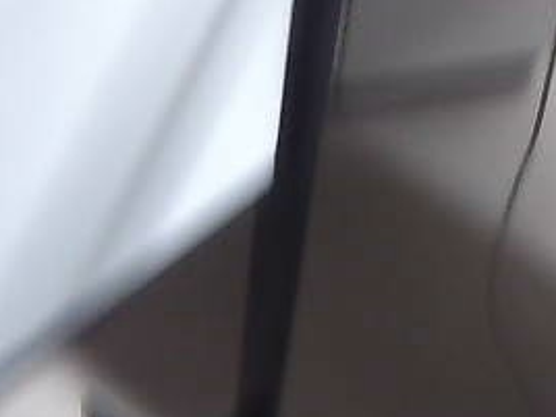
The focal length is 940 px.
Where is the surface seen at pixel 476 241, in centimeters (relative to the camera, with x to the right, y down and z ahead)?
(35.4, 5.9, 167.1)

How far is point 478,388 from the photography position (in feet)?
4.70

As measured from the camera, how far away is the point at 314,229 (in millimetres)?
1666

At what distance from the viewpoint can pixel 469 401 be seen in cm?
141.3

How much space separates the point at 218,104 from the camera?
0.59m

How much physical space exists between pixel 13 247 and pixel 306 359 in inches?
39.11

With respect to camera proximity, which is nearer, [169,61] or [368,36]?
[169,61]

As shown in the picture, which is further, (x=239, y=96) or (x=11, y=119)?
(x=239, y=96)

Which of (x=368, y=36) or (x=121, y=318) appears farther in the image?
(x=368, y=36)

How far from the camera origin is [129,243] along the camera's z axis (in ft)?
1.92

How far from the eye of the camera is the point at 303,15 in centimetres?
62.3

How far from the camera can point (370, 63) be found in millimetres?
1888

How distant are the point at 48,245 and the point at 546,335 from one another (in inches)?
45.99

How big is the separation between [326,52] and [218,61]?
108mm

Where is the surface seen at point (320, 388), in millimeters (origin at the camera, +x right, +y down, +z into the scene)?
(64, 274, 1411)

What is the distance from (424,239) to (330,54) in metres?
1.05

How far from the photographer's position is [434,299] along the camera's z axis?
1562mm

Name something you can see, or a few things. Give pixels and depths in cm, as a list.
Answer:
- black stand post [297, 212]: 75.5 cm
